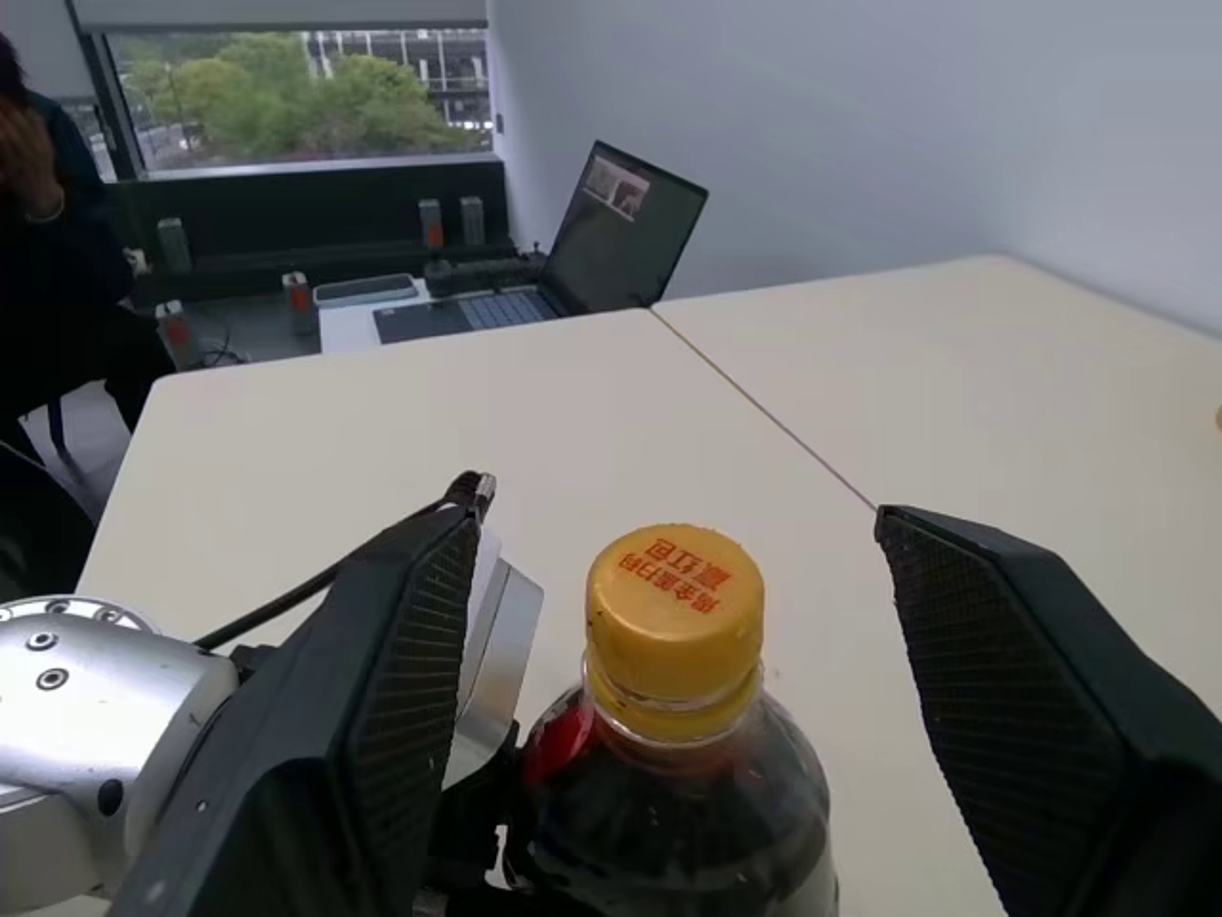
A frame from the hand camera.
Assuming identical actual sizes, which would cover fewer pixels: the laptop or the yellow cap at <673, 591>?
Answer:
the laptop
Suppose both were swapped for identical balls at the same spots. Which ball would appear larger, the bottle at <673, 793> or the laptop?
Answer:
the bottle
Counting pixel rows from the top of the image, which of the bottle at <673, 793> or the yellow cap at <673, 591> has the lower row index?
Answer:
the yellow cap
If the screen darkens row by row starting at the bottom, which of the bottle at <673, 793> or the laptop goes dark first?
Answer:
the bottle
